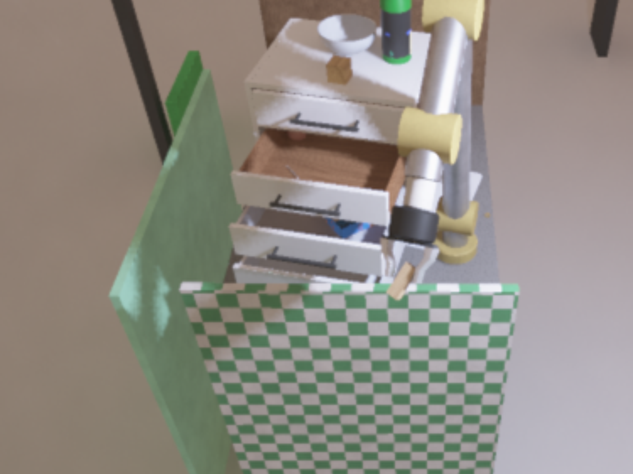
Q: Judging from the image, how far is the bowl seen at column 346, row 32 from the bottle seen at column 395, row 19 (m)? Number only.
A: 0.19
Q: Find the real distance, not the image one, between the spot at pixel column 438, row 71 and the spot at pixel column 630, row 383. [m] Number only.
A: 1.70
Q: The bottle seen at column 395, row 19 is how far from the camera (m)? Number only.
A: 1.53
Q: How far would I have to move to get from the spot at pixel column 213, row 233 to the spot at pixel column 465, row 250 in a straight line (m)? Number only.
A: 0.86
